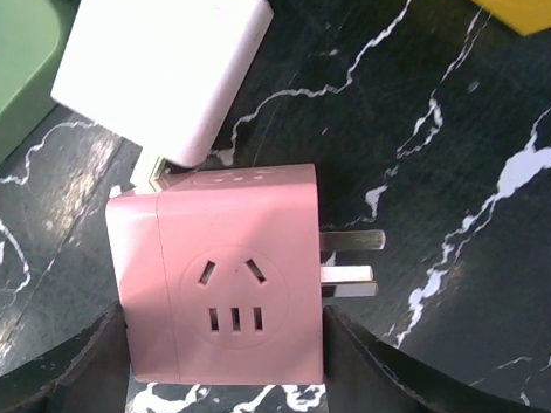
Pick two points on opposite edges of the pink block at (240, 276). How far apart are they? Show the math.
Actual size: about 5.6 cm
Endpoints: (119, 283), (319, 273)
Size in the image = sqrt((319 - 119)^2 + (283 - 273)^2) = 200 px
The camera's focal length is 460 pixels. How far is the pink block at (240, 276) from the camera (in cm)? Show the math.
Distance = focal length * actual size / size in the image = 460 * 5.6 / 200 = 12.9 cm
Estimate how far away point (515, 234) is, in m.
0.17
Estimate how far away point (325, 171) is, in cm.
17.2
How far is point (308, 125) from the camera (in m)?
0.17
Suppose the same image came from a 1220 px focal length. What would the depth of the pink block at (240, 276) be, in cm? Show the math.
Distance = focal length * actual size / size in the image = 1220 * 5.6 / 200 = 34.2 cm
